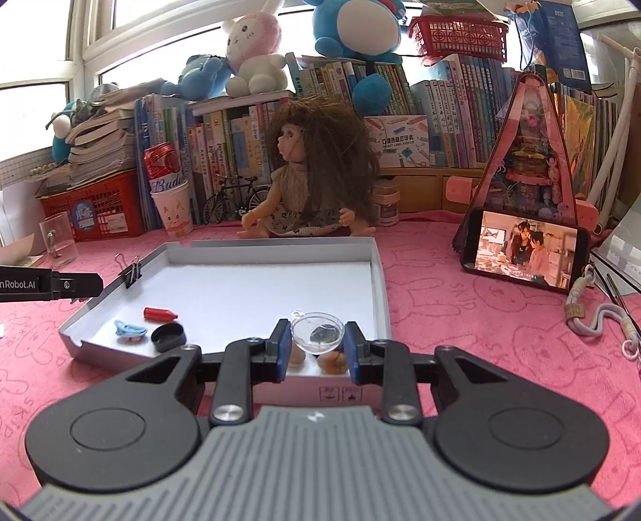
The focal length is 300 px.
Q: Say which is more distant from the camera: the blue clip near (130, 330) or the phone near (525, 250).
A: phone
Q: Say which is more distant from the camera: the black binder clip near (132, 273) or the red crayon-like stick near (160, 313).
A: black binder clip
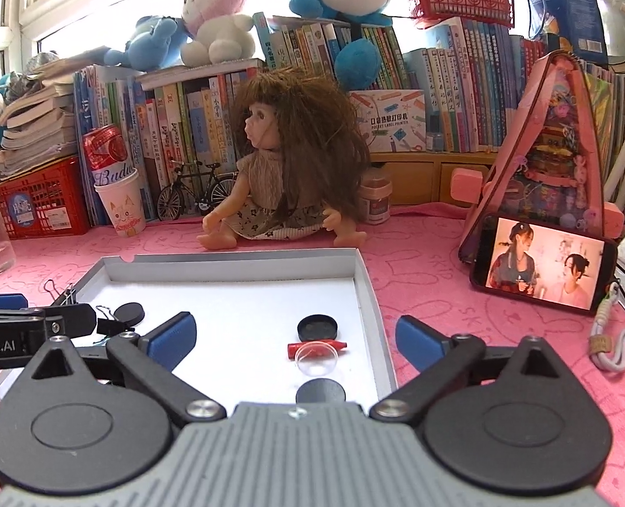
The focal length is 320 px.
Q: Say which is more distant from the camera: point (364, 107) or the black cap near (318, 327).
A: point (364, 107)
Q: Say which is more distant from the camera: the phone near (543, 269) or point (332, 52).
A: point (332, 52)
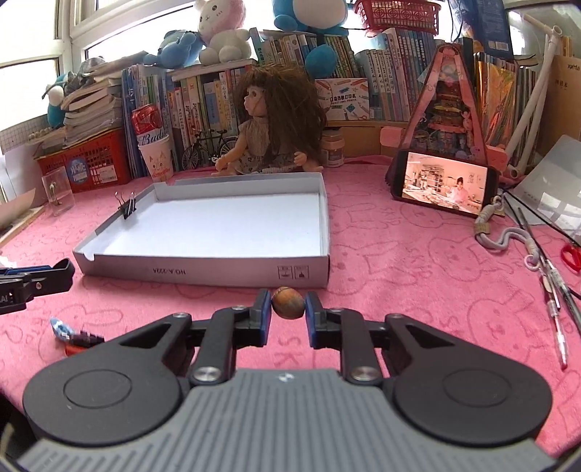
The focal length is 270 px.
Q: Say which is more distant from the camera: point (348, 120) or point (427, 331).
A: point (348, 120)
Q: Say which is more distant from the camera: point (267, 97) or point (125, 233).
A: point (267, 97)
